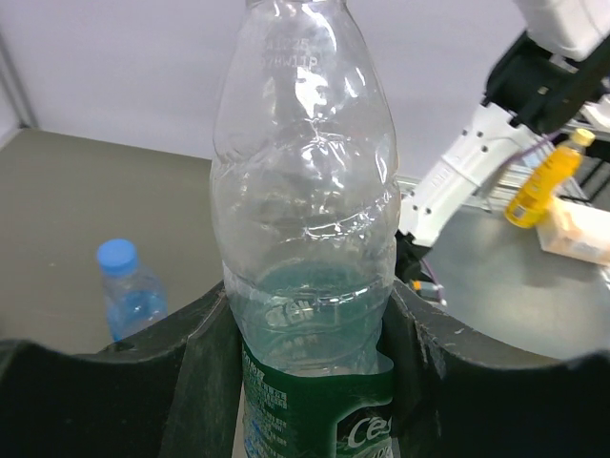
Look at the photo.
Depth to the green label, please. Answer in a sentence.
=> The distance between the lens and the green label is 99 millimeters.
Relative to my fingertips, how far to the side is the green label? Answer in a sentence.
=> The lateral move that lines the hand up with the green label is 7 millimeters to the right.
